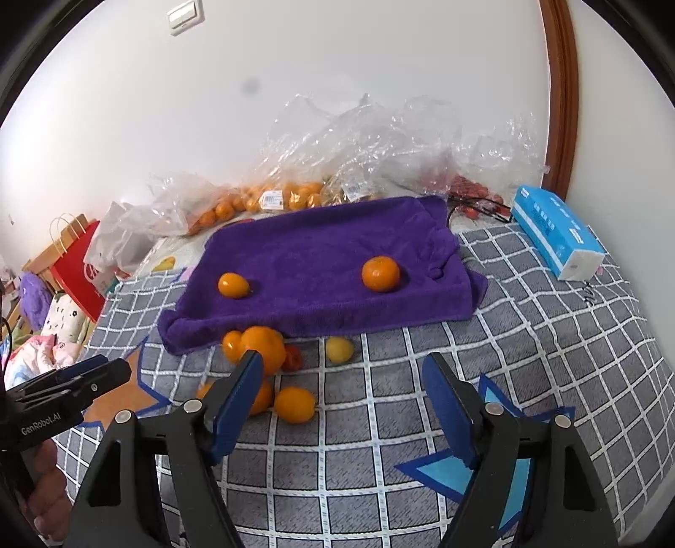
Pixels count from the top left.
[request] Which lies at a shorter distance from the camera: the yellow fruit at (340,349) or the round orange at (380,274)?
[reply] the yellow fruit
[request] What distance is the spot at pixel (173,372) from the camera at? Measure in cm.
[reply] 24.0 centimetres
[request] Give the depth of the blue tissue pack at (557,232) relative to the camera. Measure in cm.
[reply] 24.1 centimetres
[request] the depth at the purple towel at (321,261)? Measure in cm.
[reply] 34.0 centimetres
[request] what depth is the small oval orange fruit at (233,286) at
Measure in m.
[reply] 0.297 metres
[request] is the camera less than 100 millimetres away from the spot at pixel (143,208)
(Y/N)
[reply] N
